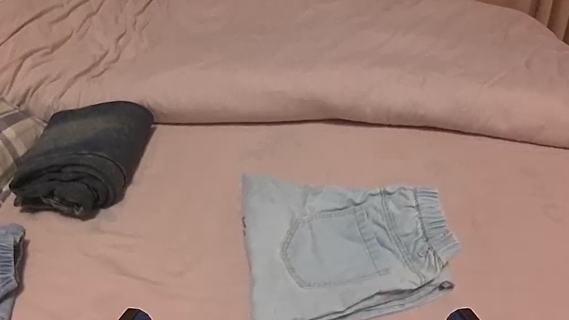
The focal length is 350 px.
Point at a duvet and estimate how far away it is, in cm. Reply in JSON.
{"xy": [304, 60], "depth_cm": 59.5}
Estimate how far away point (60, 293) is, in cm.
36.4
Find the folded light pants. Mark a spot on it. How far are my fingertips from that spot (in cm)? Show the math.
Where the fingertips would meet: at (301, 299), depth ≈ 13.1 cm
Folded light pants: at (343, 255), depth ≈ 39.3 cm
Ahead = object depth − fingertip depth = 39.3 − 13.1 = 26.2 cm
Right of the fingertips ≈ 4.7 cm
Down from the fingertips ≈ 1.9 cm
Total distance = √(ahead² + right² + down²) = √(26.2² + 4.7² + 1.9²) = 26.7 cm
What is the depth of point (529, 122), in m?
0.525
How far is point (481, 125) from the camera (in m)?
0.543
